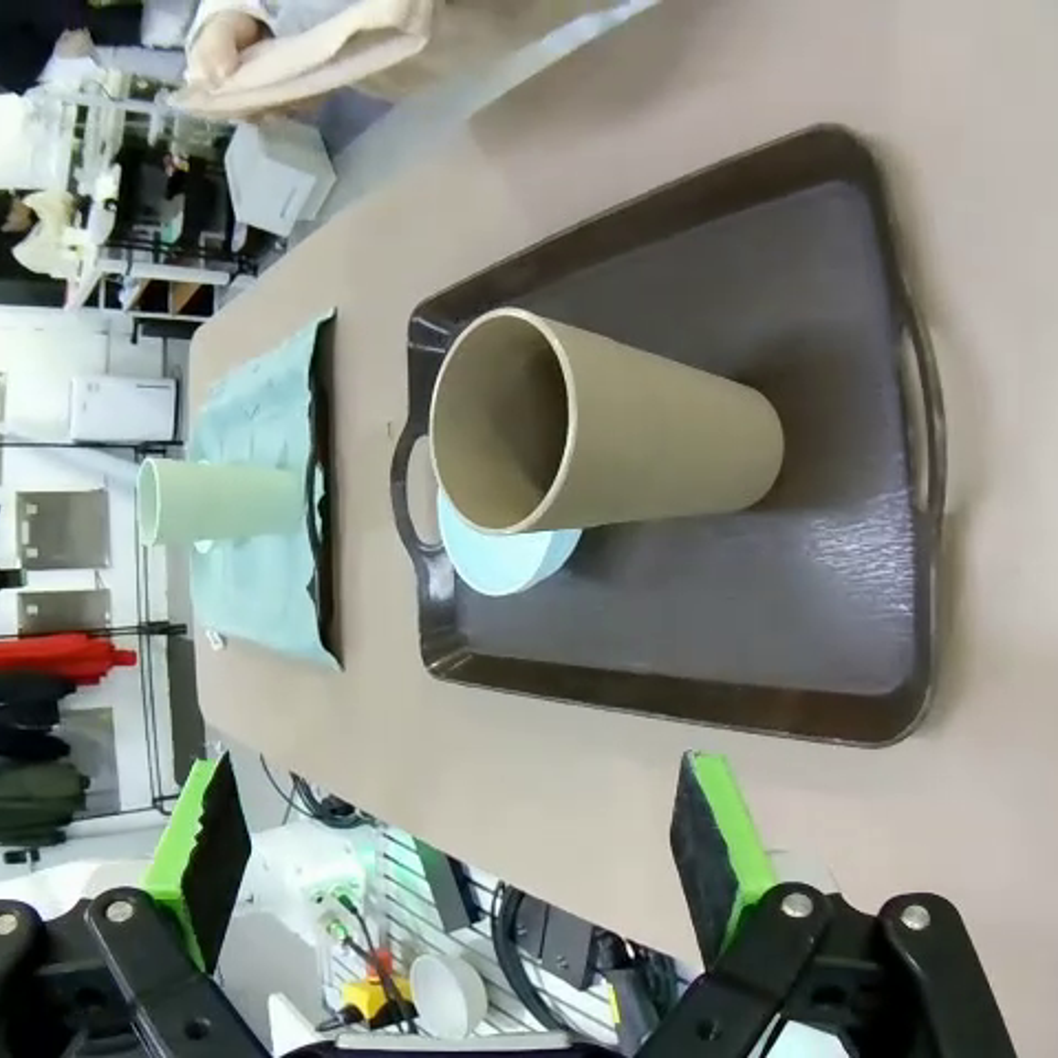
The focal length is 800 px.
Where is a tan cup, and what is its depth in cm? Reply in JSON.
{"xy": [532, 461], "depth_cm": 35.8}
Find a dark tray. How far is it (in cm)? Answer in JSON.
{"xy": [781, 618], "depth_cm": 37.6}
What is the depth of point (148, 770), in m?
4.320
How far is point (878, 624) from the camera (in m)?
0.332
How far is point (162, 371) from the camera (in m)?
4.465
